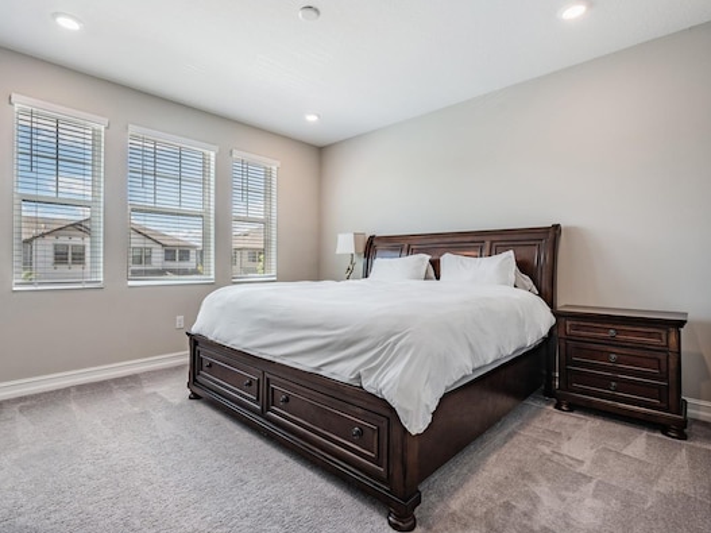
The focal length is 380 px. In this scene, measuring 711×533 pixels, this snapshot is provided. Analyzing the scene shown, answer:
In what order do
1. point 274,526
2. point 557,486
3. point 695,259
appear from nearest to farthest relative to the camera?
1. point 274,526
2. point 557,486
3. point 695,259

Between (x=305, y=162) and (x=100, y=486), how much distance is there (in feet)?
14.2

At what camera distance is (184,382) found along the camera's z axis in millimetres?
3245

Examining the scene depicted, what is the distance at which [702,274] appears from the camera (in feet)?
8.97

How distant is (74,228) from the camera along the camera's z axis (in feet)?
10.5

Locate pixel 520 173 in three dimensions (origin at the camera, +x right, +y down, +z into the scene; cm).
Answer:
(151, -86, 356)

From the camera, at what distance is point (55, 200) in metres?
3.06

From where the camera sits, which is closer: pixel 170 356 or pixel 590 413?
pixel 590 413

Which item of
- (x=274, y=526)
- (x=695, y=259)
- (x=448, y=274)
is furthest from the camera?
(x=448, y=274)

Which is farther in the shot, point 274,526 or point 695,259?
point 695,259

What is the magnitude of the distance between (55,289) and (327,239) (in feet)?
10.4

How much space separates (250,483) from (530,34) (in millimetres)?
3420

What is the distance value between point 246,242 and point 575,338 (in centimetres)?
347

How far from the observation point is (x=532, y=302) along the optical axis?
9.06ft

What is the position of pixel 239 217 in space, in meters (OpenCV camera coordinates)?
(-1.40, -0.58, 4.43)

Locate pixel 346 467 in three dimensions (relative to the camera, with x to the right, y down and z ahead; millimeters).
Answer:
(-49, 940, 1761)

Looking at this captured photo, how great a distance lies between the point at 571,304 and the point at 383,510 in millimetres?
2433

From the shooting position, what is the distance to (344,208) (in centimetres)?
508

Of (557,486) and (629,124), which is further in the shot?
(629,124)

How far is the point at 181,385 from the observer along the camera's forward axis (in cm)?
317

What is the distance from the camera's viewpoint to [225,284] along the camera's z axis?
4253 millimetres

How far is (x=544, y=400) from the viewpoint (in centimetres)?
301

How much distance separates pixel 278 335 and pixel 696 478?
223cm
